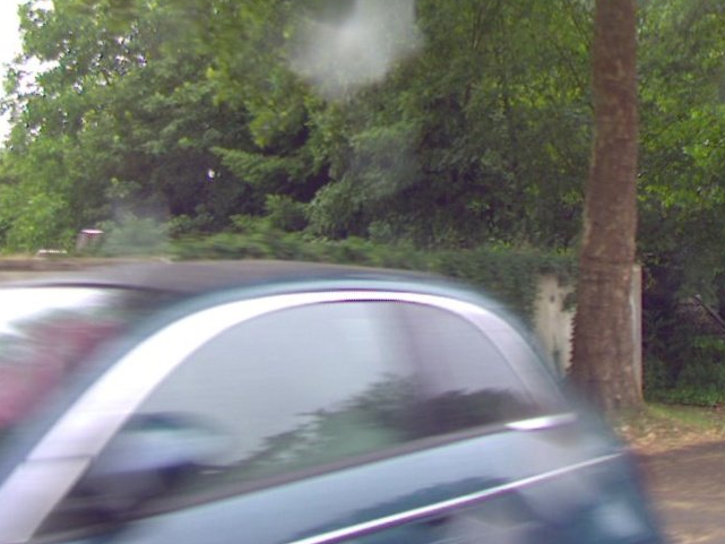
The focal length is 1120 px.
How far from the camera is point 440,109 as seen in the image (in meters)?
23.8

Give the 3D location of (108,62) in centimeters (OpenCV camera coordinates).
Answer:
(-785, -616, 3396)

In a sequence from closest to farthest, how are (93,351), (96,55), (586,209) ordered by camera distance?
(93,351)
(586,209)
(96,55)

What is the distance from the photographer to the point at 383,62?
69.8 ft

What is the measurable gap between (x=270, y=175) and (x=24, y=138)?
42.4 feet

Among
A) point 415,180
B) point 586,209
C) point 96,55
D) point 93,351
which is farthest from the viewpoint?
point 96,55

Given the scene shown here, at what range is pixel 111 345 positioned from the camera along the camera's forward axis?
90.1 inches

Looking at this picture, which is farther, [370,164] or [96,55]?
[96,55]

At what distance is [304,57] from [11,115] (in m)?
20.1

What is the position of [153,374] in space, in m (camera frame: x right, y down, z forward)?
(-0.70, 0.33, 3.70)

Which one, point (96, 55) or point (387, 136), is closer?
point (387, 136)

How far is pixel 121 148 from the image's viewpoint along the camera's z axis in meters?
32.3

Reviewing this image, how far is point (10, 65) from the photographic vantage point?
3697 cm

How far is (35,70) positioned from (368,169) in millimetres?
13245

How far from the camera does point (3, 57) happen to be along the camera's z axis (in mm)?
37059

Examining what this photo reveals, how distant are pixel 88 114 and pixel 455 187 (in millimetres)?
10715

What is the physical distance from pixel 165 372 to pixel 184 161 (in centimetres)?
2907

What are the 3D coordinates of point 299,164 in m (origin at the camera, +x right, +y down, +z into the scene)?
(-1.59, -2.50, 27.22)

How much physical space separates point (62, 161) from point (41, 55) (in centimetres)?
425

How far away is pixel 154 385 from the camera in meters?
3.69

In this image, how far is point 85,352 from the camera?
235 centimetres

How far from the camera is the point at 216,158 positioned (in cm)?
3391

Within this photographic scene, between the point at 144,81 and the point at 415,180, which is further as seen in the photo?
the point at 144,81
